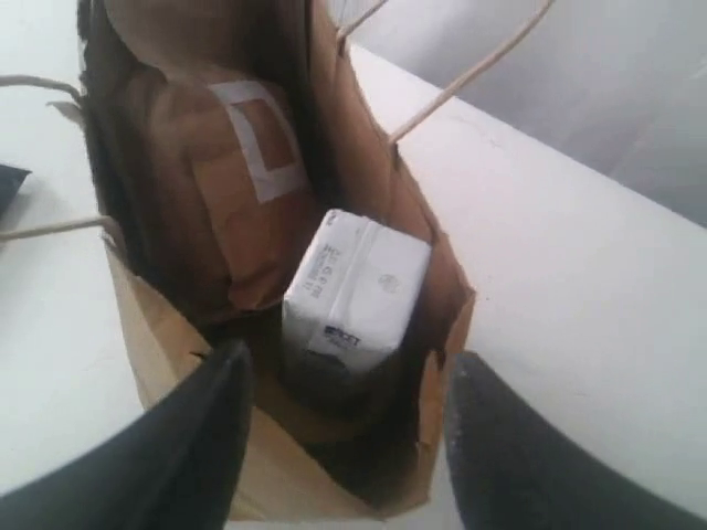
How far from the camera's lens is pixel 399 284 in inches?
8.05

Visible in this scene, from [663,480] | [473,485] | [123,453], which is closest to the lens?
[123,453]

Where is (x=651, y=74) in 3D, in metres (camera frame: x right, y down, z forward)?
(0.311, -0.173, 0.571)

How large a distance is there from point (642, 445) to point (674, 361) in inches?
3.46

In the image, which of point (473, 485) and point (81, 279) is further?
point (81, 279)

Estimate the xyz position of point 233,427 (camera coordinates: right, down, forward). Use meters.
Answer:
(-0.022, 0.035, 0.103)

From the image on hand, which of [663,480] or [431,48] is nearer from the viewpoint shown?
[663,480]

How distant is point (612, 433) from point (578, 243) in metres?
0.181

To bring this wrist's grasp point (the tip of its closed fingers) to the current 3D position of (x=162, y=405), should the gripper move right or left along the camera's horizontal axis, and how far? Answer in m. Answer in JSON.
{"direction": "left", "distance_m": 0.030}

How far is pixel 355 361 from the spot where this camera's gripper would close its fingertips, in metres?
0.088

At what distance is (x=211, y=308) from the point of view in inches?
10.74

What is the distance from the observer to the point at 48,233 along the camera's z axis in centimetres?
47.5

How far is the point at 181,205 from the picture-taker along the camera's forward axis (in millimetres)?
252

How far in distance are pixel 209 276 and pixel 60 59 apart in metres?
0.453

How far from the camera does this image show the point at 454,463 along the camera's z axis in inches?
4.35

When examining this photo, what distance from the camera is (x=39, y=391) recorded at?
0.408 metres

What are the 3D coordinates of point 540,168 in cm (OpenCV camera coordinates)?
(20.3, -7.8, 58.7)

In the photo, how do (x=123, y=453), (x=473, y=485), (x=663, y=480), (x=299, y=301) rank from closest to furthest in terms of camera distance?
(x=123, y=453) < (x=473, y=485) < (x=299, y=301) < (x=663, y=480)

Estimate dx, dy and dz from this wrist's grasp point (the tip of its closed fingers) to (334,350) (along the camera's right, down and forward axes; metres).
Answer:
(-0.006, 0.010, 0.086)

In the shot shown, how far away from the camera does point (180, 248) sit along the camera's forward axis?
26.0 centimetres

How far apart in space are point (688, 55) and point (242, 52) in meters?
0.456

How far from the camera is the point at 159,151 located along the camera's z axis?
0.246m

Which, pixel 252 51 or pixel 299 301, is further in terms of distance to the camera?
pixel 252 51

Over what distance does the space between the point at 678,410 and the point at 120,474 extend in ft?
1.660

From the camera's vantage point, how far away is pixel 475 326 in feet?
1.570

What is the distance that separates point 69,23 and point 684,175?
71.9 centimetres

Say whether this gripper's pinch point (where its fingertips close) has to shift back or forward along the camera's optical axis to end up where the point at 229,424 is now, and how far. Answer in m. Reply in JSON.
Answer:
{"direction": "back", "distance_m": 0.021}
